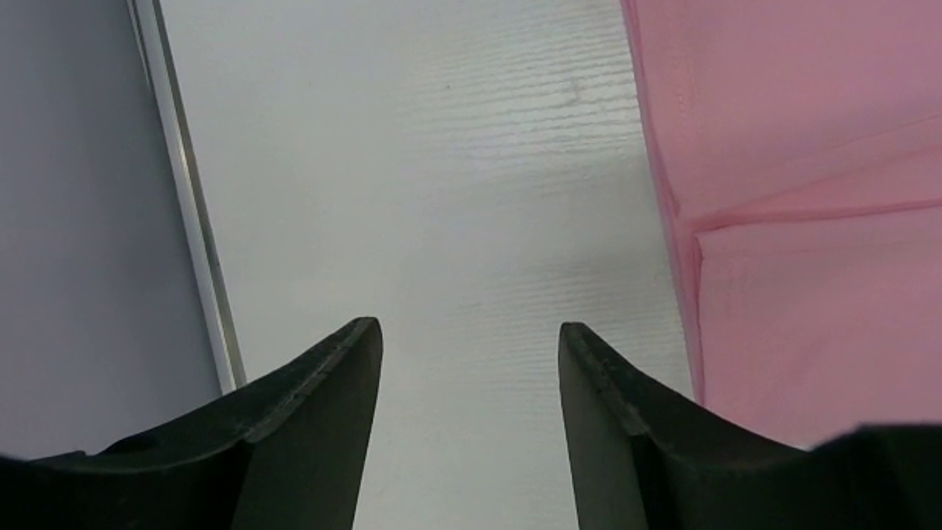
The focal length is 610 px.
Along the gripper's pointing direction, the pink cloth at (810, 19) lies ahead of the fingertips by 14.5 centimetres.
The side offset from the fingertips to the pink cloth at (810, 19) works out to 13.2 centimetres to the right.
